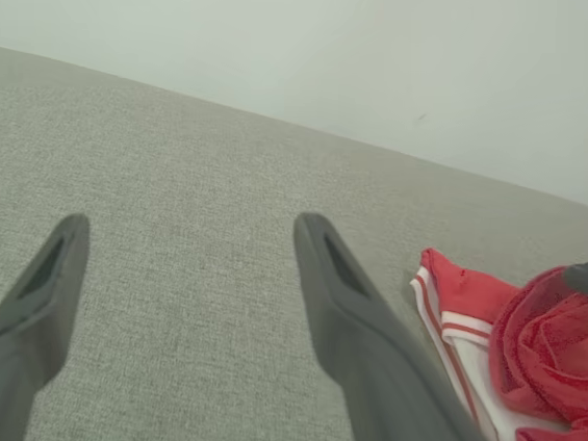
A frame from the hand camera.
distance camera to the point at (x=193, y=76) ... 64.2 centimeters
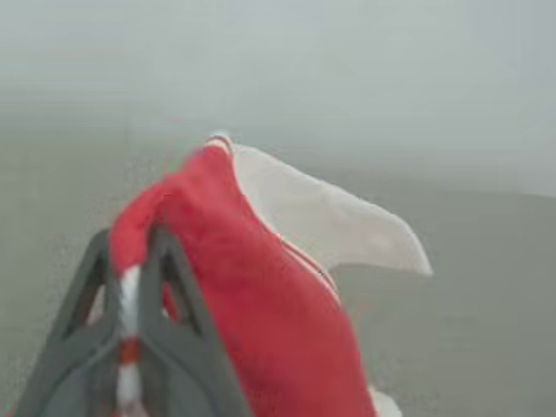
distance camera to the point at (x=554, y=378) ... 35.3 centimeters
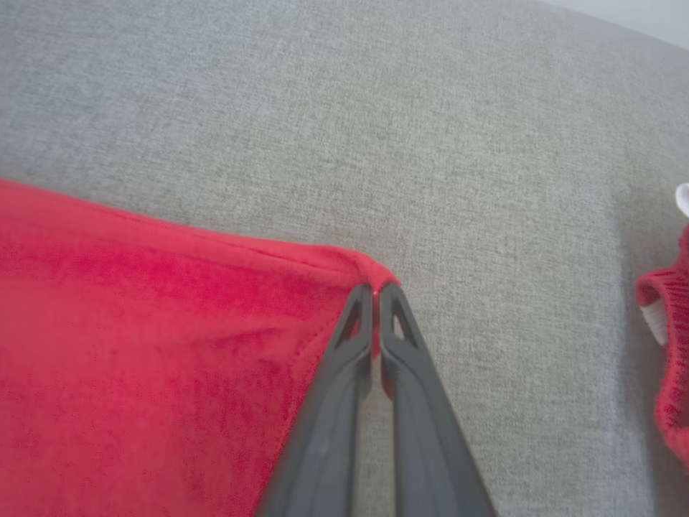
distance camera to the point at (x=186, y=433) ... 11.1 centimeters
